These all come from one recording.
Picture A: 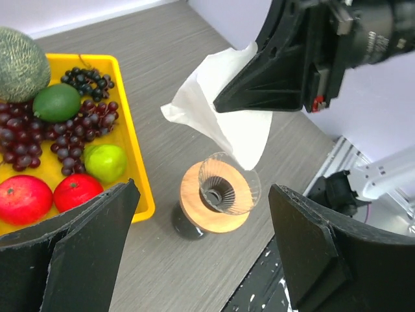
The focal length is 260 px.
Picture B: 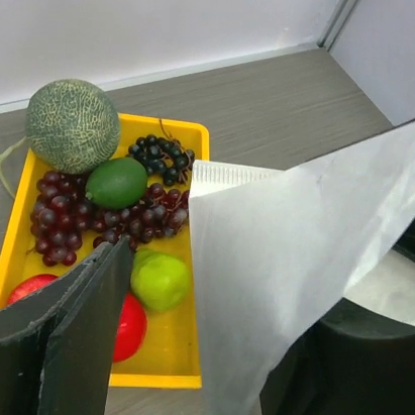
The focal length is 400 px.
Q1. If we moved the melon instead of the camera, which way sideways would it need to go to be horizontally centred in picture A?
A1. right

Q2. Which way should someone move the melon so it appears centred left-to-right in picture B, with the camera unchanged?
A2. right

